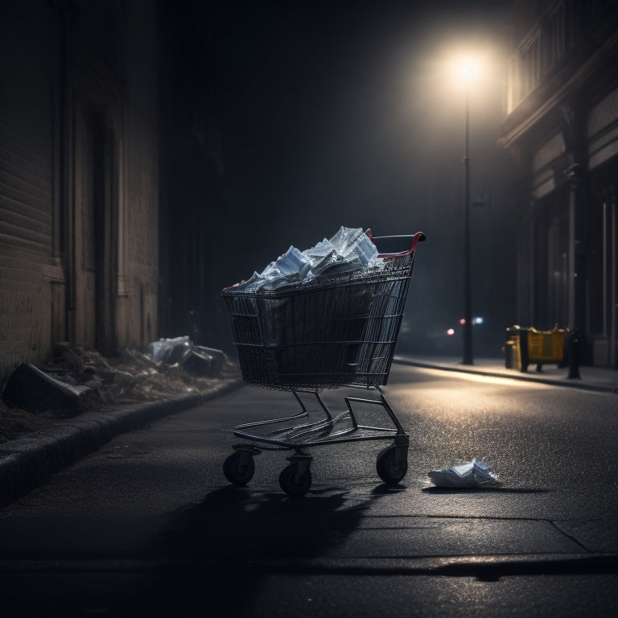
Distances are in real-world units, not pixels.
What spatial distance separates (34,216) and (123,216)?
446 cm

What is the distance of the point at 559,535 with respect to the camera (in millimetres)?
4555

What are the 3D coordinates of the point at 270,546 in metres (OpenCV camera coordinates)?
(-0.18, 1.15, 4.31)

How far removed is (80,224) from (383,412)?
4943 millimetres

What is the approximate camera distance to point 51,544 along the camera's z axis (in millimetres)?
4371

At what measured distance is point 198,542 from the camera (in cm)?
441

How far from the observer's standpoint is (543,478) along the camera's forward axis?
252 inches

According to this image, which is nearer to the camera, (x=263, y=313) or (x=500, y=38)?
(x=263, y=313)

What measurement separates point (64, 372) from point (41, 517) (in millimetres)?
5576

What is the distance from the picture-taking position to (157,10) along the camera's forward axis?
1981 centimetres

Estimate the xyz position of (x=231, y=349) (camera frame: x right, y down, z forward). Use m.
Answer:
(-2.70, 1.41, 31.02)

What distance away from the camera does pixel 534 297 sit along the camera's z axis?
31672 millimetres

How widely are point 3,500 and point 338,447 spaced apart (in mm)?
3332

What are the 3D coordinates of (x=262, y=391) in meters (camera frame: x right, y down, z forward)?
(-0.78, 1.40, 15.12)

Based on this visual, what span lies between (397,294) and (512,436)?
3494 millimetres

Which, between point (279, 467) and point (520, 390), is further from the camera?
point (520, 390)

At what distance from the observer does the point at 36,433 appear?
23.3 ft

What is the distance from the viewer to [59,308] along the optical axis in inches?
445

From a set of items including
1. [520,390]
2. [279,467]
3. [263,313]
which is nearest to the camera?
[263,313]

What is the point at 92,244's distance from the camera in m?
13.7

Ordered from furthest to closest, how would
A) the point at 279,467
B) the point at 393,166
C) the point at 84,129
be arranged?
the point at 393,166
the point at 84,129
the point at 279,467

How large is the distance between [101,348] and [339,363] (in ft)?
29.0

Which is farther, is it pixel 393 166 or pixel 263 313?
pixel 393 166
